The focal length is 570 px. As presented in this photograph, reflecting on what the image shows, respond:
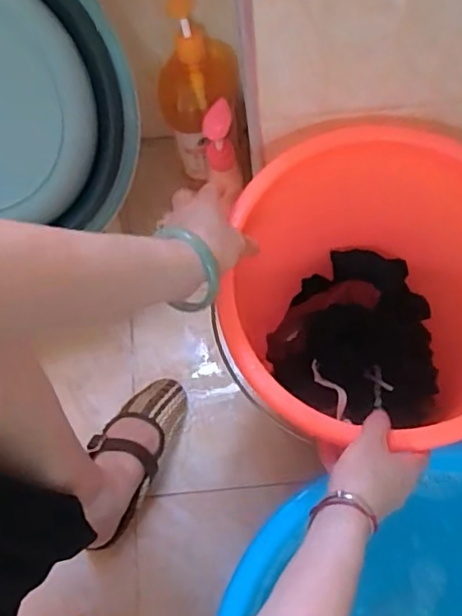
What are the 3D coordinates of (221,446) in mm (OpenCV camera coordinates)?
(-9, 206, 790)

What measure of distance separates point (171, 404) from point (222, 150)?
1.092ft

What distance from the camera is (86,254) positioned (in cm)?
37.9

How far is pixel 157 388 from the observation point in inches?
31.21

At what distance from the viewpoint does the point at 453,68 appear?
0.59 meters

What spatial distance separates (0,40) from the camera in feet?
2.15

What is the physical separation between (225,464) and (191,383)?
12.9 centimetres

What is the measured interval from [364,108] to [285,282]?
0.790ft

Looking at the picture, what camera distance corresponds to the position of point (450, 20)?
21.31 inches

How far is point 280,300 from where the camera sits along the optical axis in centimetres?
79.2

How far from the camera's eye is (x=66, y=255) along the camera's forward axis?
367 millimetres

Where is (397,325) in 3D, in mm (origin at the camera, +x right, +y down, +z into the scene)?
(210, 30, 698)

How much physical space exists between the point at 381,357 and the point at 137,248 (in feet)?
1.31

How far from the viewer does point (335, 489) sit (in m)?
0.40

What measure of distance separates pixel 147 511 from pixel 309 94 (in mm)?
538

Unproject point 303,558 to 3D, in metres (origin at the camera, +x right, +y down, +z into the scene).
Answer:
(0.050, 0.172, 0.361)

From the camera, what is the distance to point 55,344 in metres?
0.86
